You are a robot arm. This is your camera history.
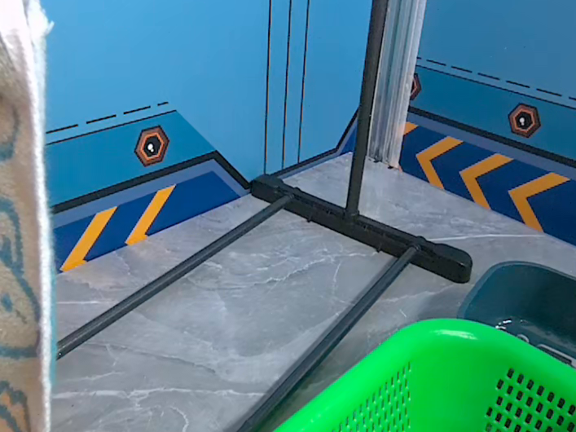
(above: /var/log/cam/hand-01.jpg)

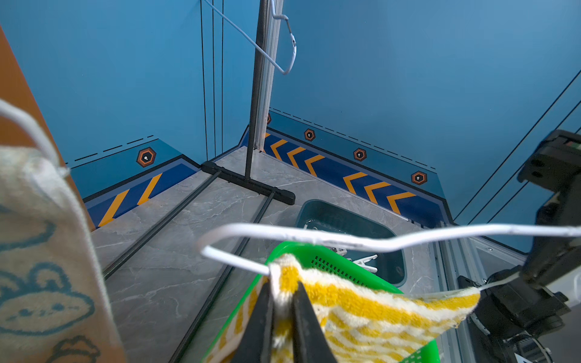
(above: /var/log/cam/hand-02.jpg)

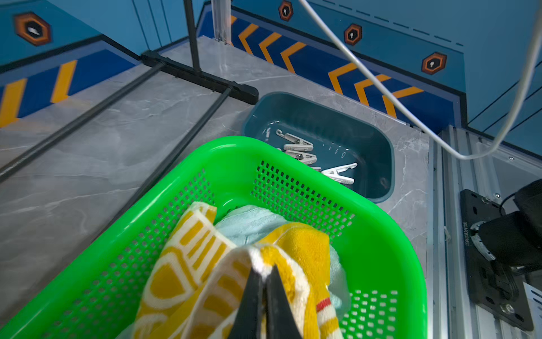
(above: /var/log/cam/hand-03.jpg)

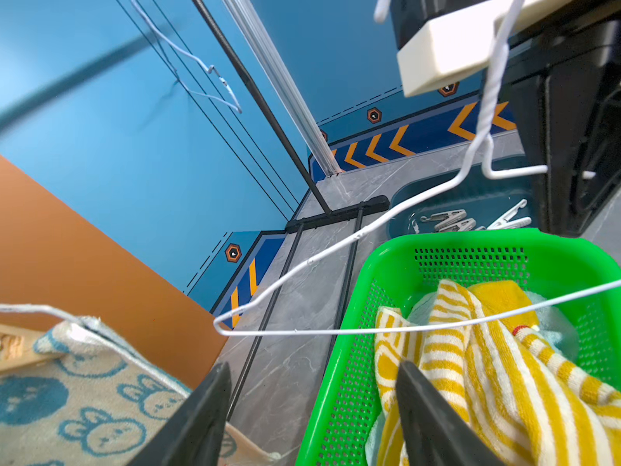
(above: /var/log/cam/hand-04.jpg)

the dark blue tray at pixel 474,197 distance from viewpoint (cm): 48.7
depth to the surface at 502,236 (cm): 31.4
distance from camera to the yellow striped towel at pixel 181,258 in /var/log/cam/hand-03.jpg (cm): 20.0
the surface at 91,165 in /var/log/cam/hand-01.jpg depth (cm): 59.3
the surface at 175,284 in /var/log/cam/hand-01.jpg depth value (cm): 60.1
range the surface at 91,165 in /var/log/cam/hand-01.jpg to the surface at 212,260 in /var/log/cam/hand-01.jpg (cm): 16.8
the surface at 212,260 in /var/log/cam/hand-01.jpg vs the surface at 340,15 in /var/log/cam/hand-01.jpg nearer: surface at 212,260 in /var/log/cam/hand-01.jpg
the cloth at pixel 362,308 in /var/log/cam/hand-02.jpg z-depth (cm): 12.4
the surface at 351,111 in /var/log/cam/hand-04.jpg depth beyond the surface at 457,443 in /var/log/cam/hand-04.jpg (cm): 71.7
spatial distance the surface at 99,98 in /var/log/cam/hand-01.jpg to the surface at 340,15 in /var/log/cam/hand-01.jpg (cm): 39.7
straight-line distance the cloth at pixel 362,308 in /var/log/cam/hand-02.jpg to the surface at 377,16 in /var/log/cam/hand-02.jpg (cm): 68.1
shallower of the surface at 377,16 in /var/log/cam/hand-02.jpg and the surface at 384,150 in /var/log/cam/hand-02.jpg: surface at 377,16 in /var/log/cam/hand-02.jpg
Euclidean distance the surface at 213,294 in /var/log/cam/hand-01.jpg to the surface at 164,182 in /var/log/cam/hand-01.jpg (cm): 16.1
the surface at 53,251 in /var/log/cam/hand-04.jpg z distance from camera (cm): 41.6
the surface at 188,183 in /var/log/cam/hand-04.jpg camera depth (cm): 58.2
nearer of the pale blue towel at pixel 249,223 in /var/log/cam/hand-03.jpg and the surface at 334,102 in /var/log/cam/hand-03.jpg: pale blue towel at pixel 249,223 in /var/log/cam/hand-03.jpg
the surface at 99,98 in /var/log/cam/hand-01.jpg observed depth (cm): 57.1
